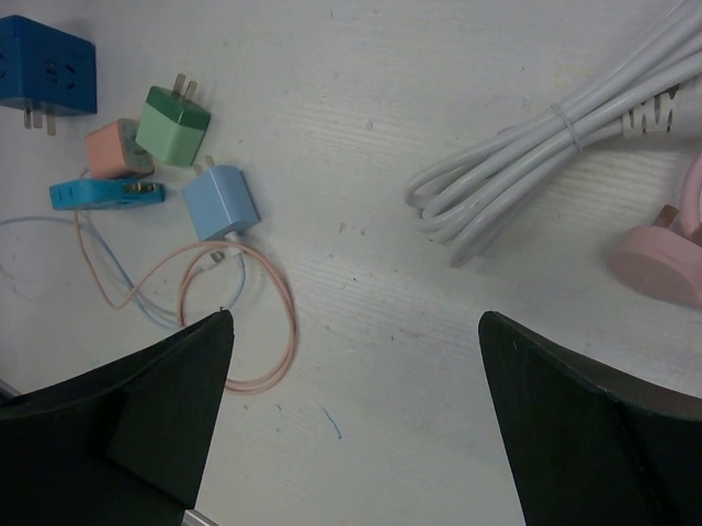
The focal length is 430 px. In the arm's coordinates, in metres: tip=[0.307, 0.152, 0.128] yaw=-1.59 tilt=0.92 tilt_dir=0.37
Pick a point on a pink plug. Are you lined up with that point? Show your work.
Pink plug: at (656, 260)
Where the gripper would land if lowered vertically: (444, 291)
Error right in the image ≈ 0.099 m
Error up in the image ≈ 0.021 m
Image right, in the arm's axes = (cos(yaw), sin(yaw)) = (cos(-1.59), sin(-1.59)) = (-0.019, -1.000)
Image up, in the arm's axes = (-sin(yaw), cos(yaw)) = (1.000, -0.019)
Move = error right × image right + error up × image up = 0.099 × (-0.019, -1.000) + 0.021 × (1.000, -0.019) = (0.019, -0.099) m
New position = tip + move = (0.307, 0.152) + (0.019, -0.099) = (0.326, 0.053) m
Length of the move = √(0.019² + (-0.099)²) = 0.101 m
Lined up (within 0.02 m)? 0.101 ≥ 0.02, so no
